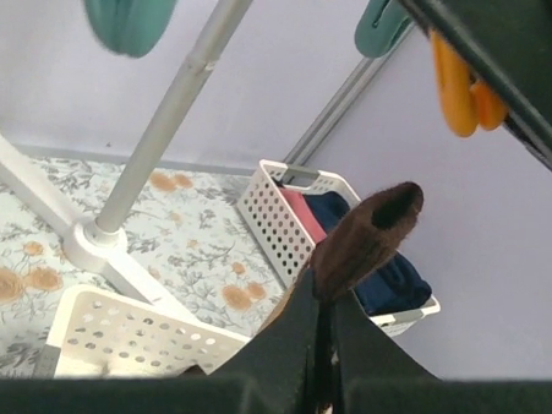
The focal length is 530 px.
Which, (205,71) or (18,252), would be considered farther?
(18,252)

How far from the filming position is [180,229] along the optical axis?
696mm

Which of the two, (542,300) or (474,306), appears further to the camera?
(474,306)

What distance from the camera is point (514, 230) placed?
75.0 centimetres

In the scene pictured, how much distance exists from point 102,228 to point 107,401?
21.26 inches

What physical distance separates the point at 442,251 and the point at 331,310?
755mm

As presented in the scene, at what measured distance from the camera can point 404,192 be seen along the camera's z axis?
0.123 m

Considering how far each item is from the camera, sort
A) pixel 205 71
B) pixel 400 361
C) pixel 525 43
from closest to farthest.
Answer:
pixel 400 361
pixel 525 43
pixel 205 71

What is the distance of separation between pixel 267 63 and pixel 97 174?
0.286 metres

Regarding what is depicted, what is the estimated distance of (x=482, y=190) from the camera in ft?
2.567

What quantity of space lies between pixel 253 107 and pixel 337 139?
0.192 meters

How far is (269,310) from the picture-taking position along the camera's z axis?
2.231 feet

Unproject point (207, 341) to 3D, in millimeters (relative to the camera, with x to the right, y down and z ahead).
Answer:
(-60, 121, 481)

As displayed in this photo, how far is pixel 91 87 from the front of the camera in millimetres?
654

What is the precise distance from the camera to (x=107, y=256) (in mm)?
554

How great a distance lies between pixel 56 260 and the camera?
1.797 ft

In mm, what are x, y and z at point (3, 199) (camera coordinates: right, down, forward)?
(-276, -8, 568)

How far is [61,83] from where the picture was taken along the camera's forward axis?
63.0cm

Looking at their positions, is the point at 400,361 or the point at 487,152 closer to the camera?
the point at 400,361

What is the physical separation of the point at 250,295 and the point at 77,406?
65.1 centimetres

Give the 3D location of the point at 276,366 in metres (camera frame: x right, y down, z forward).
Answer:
(0.000, 0.025, 0.083)

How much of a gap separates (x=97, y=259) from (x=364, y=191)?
504 millimetres

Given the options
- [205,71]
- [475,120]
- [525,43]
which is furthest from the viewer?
[205,71]
